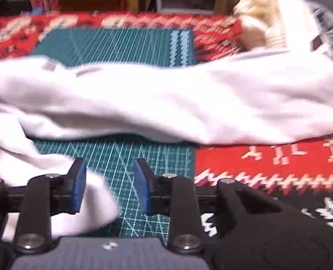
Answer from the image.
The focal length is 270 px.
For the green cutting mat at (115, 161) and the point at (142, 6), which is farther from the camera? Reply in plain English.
The point at (142, 6) is farther.
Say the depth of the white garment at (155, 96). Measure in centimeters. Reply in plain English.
29.8 cm or so.
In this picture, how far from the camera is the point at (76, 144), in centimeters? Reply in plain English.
30.0 cm.
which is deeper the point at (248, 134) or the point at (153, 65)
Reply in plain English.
It would be the point at (153, 65).
